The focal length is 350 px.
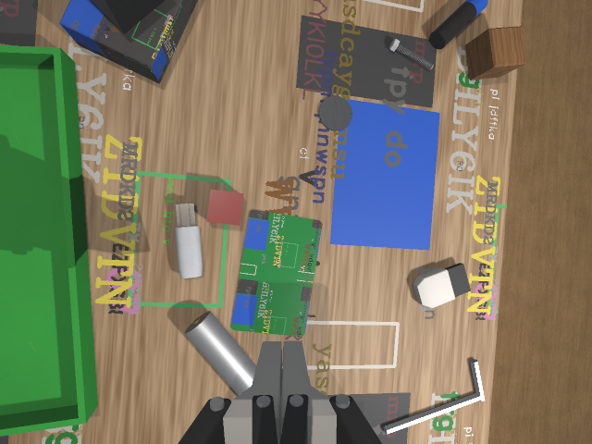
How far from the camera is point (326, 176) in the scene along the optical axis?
25.7 centimetres

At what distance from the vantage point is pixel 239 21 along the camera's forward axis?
0.242 meters

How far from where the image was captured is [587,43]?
1.150m

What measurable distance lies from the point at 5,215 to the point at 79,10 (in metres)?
0.129

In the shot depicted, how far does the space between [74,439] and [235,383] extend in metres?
0.111

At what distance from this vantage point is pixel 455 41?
275 mm

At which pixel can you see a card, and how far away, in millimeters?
(277, 274), 250 millimeters

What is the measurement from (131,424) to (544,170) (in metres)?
1.313

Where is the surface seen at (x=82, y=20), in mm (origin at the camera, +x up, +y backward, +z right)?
(114, -198, -121)

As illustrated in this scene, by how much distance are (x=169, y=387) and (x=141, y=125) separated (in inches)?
7.00

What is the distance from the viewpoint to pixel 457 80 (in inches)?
10.87

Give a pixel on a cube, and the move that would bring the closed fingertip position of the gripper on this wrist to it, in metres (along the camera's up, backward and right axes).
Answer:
[225, 207], offset (0.070, -0.070, -0.039)

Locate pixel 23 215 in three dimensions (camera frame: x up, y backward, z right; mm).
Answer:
(4, -216, -169)

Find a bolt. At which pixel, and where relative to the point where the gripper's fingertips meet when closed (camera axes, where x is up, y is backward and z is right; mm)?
(410, 54), offset (187, -109, 91)

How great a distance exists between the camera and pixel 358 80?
0.853 feet

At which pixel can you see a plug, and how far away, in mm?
(188,241), 226 mm

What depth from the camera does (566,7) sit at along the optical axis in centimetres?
113.1

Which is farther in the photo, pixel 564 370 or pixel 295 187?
pixel 564 370

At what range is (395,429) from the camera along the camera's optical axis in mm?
266

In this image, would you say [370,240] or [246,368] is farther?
[370,240]

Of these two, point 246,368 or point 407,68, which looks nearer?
point 246,368

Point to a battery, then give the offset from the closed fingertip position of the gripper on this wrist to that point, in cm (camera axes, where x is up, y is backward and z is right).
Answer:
[222,351], offset (-2.2, -7.2, -4.2)

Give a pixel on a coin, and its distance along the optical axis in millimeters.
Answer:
(335, 113), 255 millimeters
